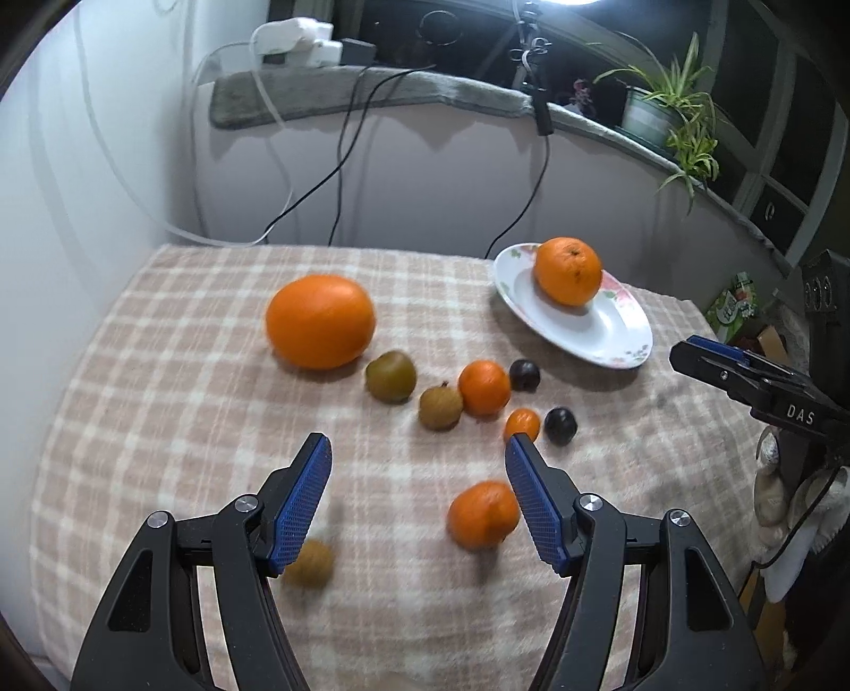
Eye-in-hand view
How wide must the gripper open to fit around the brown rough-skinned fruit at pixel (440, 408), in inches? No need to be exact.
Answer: Looks like 1 in.
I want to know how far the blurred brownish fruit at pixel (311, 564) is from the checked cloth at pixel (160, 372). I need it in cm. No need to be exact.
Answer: It's about 18 cm.
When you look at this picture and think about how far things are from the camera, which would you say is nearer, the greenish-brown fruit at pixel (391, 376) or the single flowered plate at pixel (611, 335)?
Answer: Going with the greenish-brown fruit.
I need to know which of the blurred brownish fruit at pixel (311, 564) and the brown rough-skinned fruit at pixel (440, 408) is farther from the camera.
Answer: The brown rough-skinned fruit.
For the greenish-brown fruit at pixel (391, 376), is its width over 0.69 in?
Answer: yes
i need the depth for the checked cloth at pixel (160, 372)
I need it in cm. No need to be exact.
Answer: About 19 cm.
